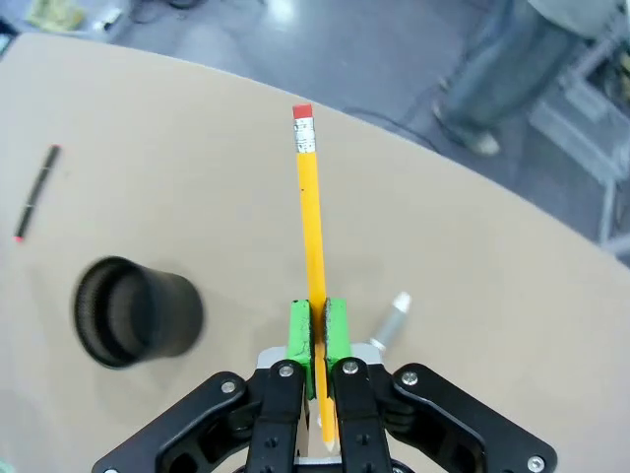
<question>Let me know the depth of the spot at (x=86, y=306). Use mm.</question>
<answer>The spot at (x=86, y=306) sits about 243mm away.</answer>
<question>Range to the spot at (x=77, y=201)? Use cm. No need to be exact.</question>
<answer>The depth is 34cm.</answer>
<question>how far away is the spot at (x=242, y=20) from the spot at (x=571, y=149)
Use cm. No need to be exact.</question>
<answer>Looks like 162cm.</answer>
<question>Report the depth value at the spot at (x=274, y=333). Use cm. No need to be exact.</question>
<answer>The depth is 31cm.</answer>
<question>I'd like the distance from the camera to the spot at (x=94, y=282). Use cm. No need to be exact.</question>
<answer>I'd estimate 25cm.</answer>
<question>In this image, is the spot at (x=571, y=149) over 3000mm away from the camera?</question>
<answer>no</answer>
